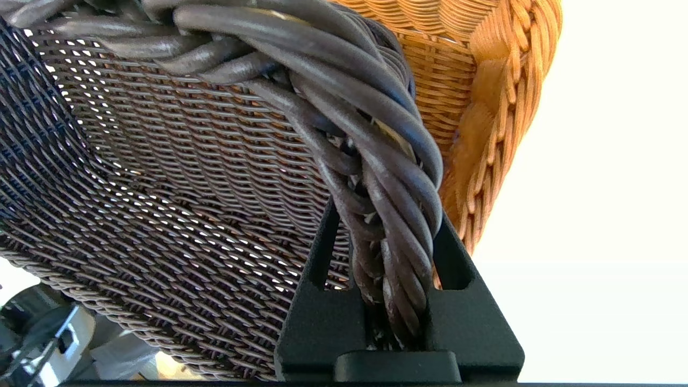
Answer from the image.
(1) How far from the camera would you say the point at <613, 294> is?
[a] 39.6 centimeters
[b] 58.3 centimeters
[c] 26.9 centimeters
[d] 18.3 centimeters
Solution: [c]
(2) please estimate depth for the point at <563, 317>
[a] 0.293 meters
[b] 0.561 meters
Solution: [a]
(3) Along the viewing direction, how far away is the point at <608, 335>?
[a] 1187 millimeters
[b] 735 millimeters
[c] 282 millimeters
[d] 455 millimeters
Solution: [c]
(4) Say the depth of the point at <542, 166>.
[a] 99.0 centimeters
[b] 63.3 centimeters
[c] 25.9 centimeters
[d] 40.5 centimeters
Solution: [c]
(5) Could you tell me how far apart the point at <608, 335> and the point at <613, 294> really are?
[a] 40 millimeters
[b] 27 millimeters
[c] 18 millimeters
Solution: [a]
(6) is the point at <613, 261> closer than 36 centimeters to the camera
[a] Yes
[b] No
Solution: [a]
